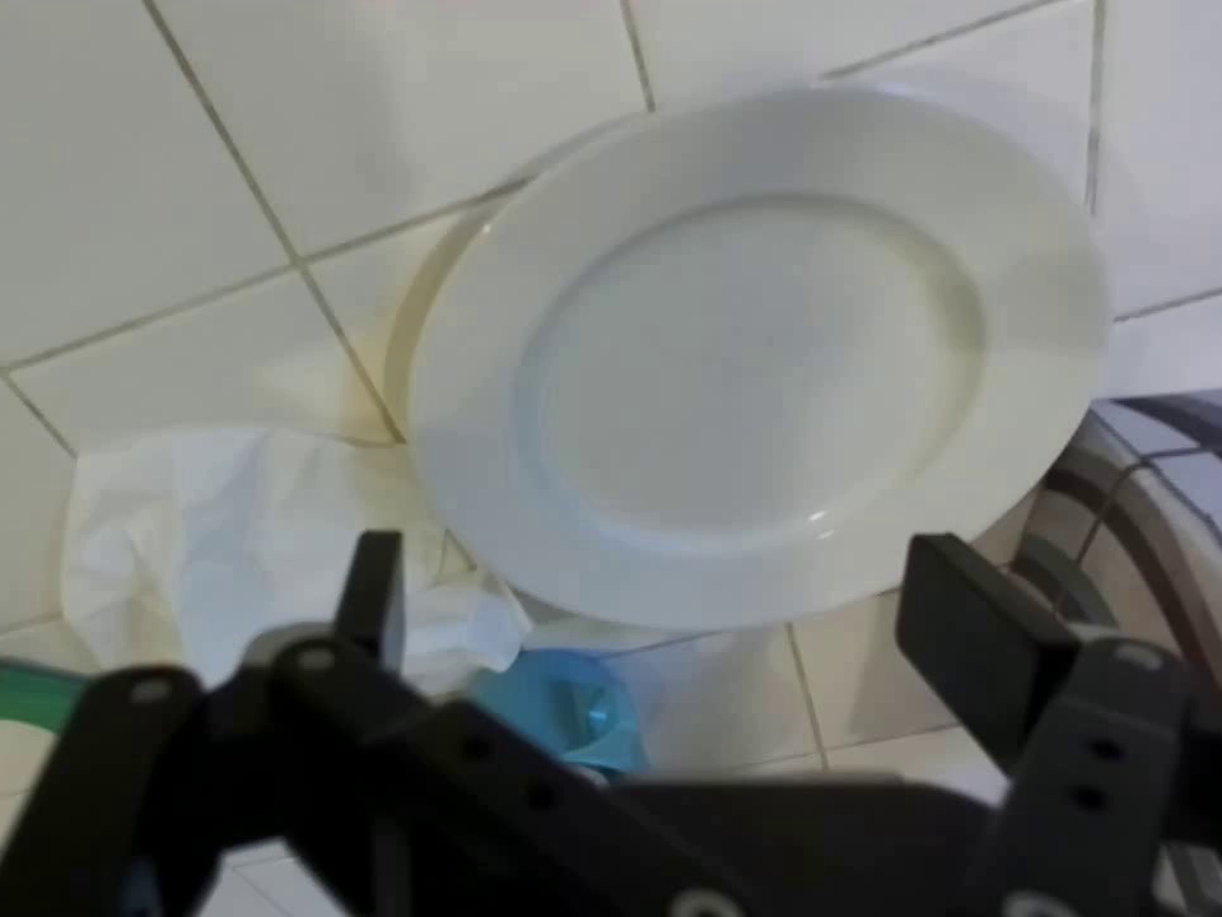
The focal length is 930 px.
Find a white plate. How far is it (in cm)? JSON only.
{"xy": [763, 341], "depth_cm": 29.1}
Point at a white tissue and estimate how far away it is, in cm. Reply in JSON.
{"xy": [219, 517], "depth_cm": 33.5}
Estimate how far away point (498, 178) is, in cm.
26.2
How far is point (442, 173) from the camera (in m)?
0.26
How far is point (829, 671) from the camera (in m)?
0.41
